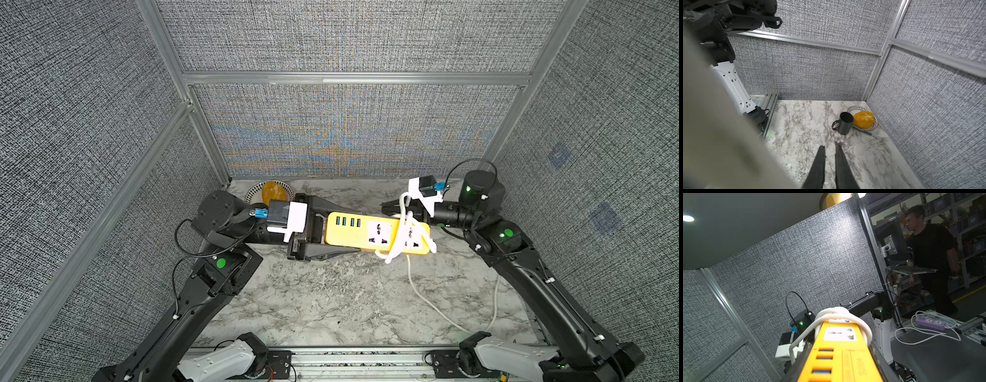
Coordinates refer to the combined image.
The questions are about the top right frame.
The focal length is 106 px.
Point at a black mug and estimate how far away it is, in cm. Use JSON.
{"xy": [844, 123], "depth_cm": 56.9}
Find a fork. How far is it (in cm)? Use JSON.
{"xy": [884, 138], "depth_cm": 64.4}
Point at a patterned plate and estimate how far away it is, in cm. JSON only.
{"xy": [856, 108], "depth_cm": 78.9}
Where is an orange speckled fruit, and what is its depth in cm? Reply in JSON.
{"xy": [863, 121], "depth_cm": 64.5}
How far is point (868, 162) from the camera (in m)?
0.51
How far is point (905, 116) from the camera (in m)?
0.63
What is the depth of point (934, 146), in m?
0.49
